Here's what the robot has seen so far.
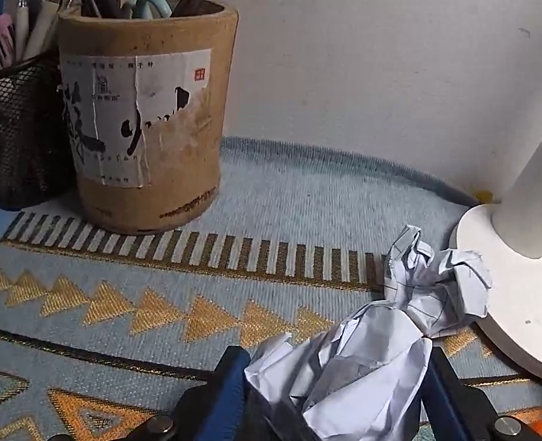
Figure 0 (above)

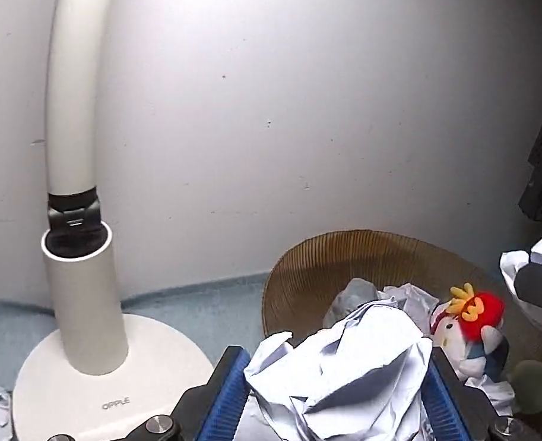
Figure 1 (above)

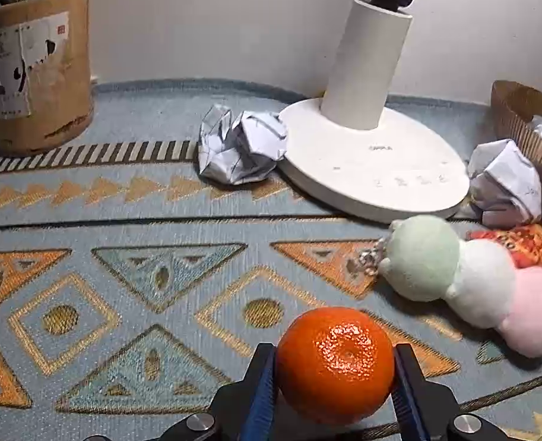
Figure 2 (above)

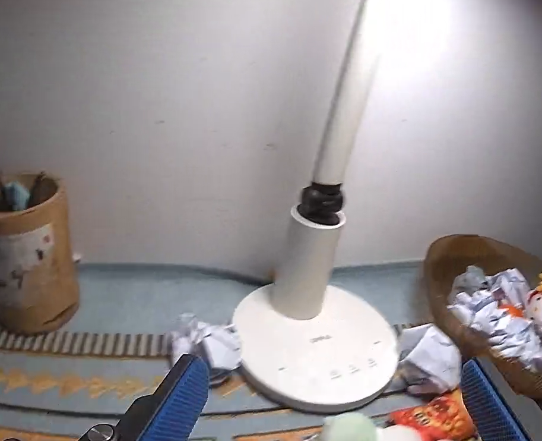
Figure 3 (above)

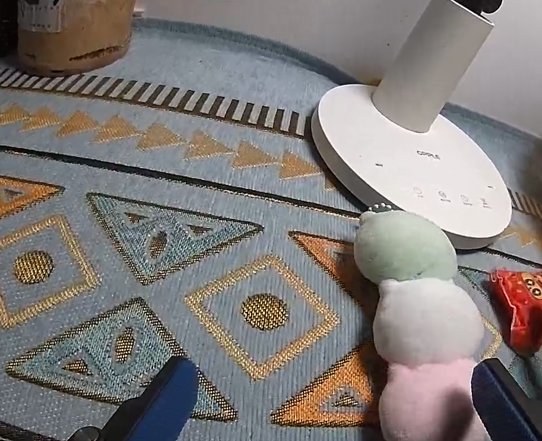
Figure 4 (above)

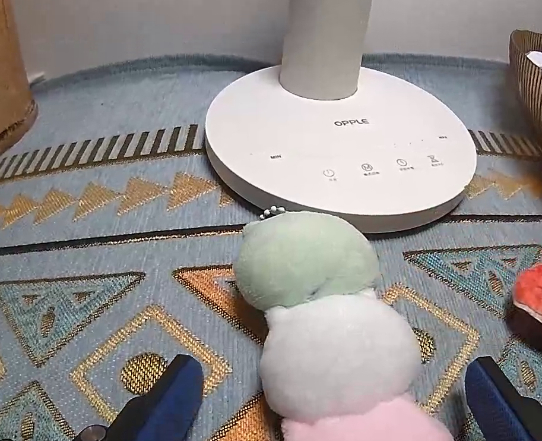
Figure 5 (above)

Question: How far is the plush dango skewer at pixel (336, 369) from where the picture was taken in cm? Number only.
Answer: 9.3

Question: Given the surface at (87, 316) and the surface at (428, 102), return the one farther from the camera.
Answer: surface at (428, 102)

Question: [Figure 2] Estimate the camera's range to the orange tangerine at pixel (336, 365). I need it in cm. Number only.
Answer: 9.5

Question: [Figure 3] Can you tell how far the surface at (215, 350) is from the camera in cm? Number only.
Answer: 26.4

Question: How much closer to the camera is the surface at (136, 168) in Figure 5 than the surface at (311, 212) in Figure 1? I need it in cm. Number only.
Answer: 13.2

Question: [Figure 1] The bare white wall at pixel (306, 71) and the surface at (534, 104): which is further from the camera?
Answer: surface at (534, 104)

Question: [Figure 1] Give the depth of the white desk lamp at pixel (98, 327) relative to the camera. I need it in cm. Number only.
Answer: 20.9

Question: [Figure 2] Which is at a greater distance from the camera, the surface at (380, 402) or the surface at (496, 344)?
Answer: surface at (496, 344)

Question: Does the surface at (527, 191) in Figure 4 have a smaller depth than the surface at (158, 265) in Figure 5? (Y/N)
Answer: N

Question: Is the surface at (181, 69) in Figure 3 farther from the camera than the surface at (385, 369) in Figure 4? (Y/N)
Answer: Y

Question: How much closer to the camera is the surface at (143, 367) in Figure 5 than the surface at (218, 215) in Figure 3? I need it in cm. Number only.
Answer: 24.8

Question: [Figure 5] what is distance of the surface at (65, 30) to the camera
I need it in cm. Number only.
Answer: 23.5

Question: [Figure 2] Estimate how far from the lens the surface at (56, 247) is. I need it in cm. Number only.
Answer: 18.2

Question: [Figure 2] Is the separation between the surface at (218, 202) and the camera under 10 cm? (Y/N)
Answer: N

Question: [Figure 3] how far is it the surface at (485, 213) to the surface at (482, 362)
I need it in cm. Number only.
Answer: 40.8

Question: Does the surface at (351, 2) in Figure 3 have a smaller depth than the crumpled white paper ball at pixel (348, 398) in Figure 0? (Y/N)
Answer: N

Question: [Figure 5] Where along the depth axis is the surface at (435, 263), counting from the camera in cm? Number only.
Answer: 15.2

